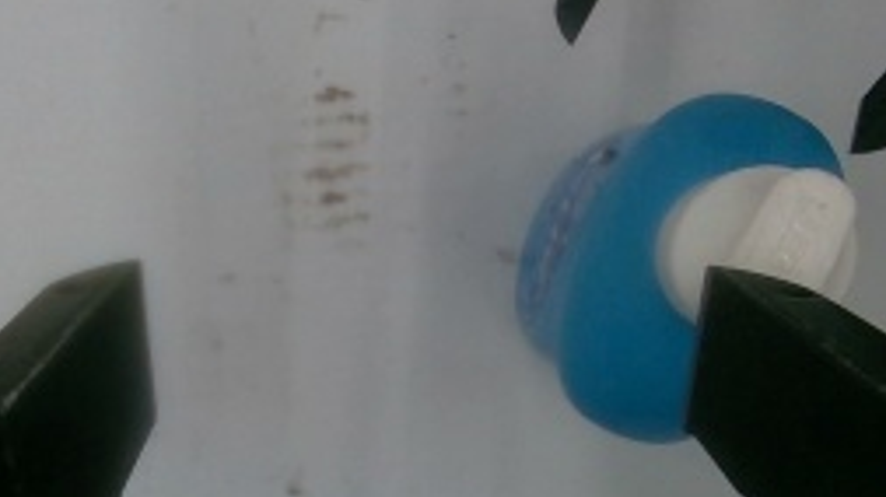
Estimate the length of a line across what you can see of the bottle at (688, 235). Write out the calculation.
True size ≈ 7.6 cm
Edges: (561, 369), (800, 119)
Apparent size = √((800 - 561)² + (369 - 119)²) = 346 px
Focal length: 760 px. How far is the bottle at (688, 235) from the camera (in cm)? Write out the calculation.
Distance = focal length × true size / apparent size = 760 × 7.6 / 346 = 16.7 cm
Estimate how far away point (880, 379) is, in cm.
7.0
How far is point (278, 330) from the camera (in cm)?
35.0
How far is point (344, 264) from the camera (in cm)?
34.3
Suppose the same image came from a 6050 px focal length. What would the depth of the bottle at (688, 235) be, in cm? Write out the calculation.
Distance = focal length × true size / apparent size = 6050 × 7.6 / 346 = 132.9 cm
